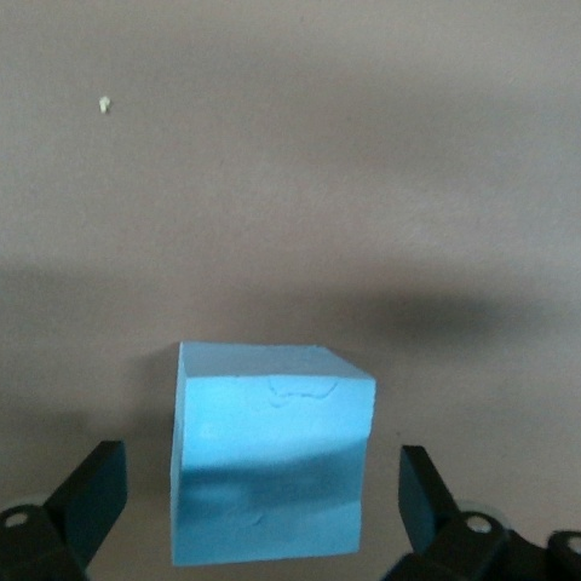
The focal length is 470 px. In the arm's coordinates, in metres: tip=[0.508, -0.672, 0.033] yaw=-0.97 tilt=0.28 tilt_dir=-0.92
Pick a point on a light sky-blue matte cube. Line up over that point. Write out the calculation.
Light sky-blue matte cube: at (271, 449)
Spot straight below the gripper: (263, 473)
Gap right in the picture ~ -0.002 m
Gap up in the picture ~ 0.018 m
Picture right, in the arm's axes = (cos(yaw), sin(yaw)) = (cos(-0.97), sin(-0.97)) = (0.565, -0.825)
Picture up, in the arm's axes = (-sin(yaw), cos(yaw)) = (0.825, 0.565)
Move = gap right * picture right + gap up * picture up = -0.002 * (0.565, -0.825) + 0.018 * (0.825, 0.565) = (0.014, 0.012) m
Target = tip + move = (0.508, -0.672) + (0.014, 0.012) = (0.522, -0.660) m
Length of the move = sqrt(0.014**2 + 0.012**2) = 0.018 m
Lined up before the move (within 0.02 m)? 0.018 < 0.02, so yes
